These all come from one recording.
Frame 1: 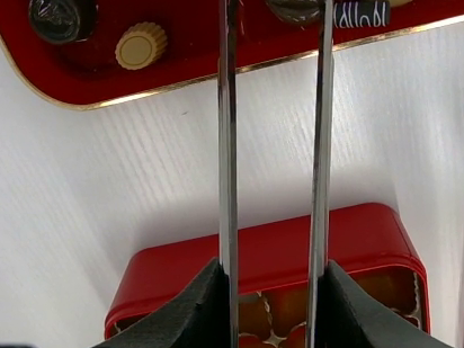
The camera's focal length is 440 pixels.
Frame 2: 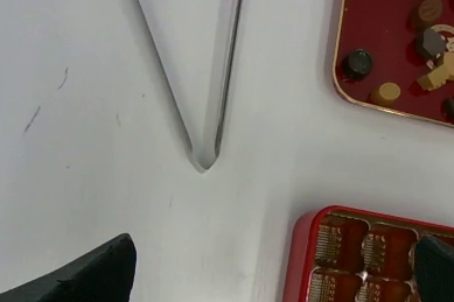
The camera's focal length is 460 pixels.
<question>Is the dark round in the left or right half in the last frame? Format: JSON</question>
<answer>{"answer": "right"}</answer>
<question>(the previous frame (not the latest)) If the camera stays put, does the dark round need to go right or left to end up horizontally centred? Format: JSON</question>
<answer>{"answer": "right"}</answer>
